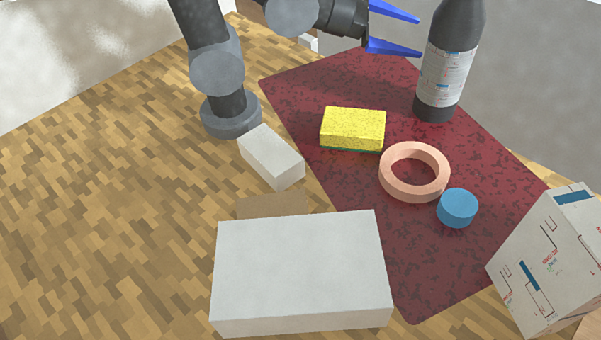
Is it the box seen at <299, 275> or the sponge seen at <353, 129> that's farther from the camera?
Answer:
the sponge
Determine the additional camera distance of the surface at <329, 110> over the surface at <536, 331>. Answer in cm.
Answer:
Around 23.8 cm deeper.
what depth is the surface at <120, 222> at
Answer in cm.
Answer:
It's about 59.1 cm away.
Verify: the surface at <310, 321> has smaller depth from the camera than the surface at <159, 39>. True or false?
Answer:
True.
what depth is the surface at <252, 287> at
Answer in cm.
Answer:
Close to 43.4 cm.
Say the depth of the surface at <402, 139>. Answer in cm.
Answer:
Looks like 65.8 cm.
